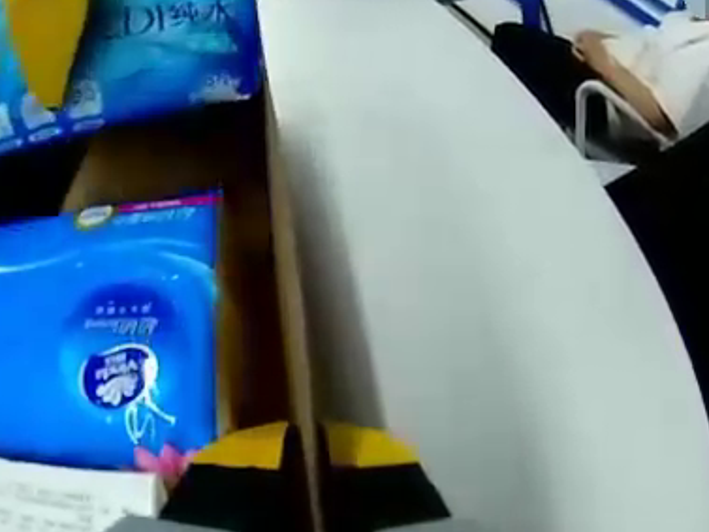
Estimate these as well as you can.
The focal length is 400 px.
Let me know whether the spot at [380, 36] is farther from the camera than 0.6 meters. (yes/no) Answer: No
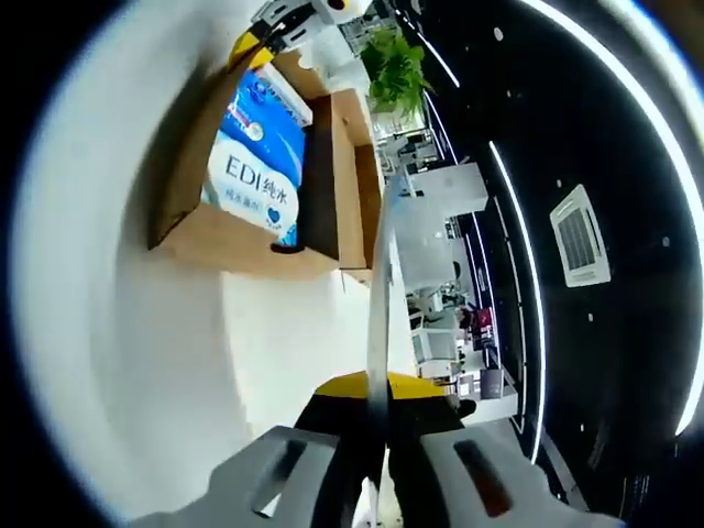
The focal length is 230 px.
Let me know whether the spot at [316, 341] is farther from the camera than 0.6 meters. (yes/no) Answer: No
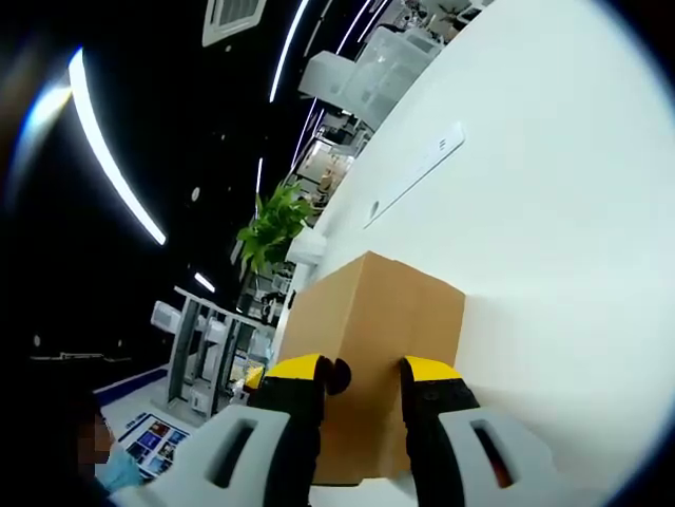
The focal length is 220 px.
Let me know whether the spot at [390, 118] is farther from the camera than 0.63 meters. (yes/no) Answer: Yes
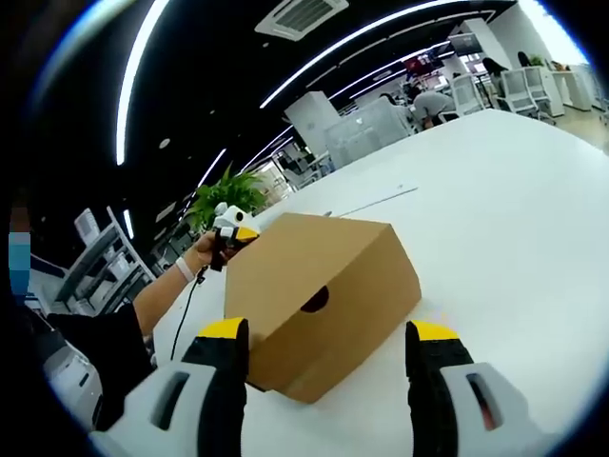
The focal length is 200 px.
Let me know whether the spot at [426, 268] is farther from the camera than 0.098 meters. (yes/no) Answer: Yes
